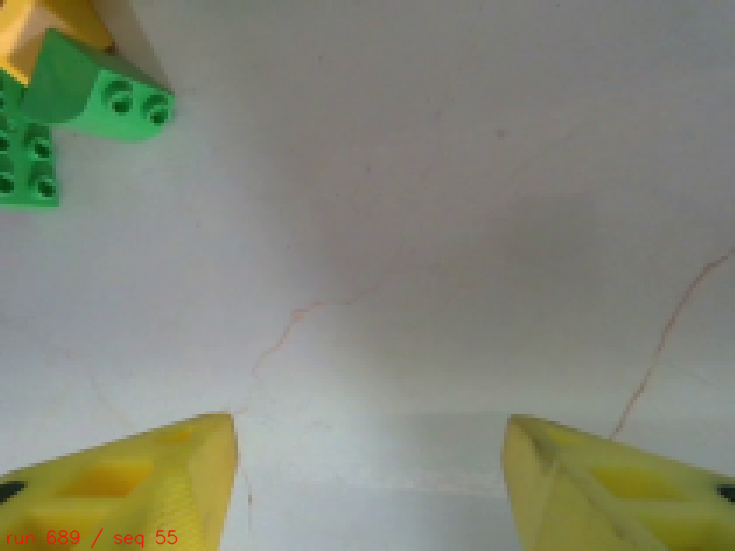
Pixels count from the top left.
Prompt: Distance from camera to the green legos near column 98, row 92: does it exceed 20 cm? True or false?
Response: False.

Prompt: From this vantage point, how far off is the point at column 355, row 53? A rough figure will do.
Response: 14 cm.

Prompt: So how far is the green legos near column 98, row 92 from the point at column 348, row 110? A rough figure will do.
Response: 8 cm.

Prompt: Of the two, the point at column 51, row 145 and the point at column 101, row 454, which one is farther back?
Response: The point at column 51, row 145.

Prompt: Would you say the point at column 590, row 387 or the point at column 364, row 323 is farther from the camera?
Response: The point at column 364, row 323.

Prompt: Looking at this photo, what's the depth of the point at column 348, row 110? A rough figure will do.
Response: 15 cm.

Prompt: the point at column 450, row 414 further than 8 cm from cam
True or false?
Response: True.

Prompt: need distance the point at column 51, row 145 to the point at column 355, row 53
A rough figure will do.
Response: 14 cm.

